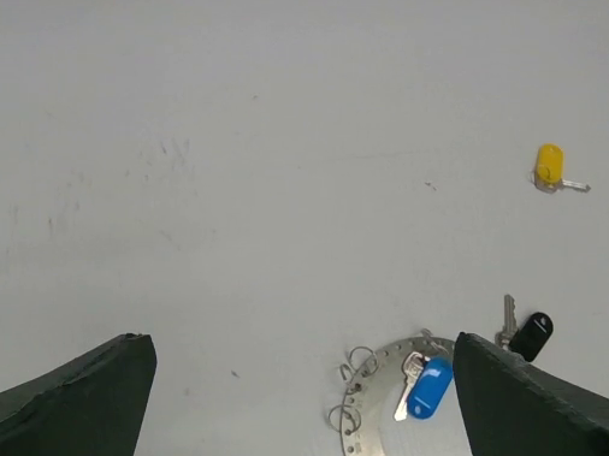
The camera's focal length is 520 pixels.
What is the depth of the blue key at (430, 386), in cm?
38.8
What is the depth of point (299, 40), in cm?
50.5
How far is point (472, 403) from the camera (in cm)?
13.2
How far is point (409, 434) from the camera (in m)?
0.364
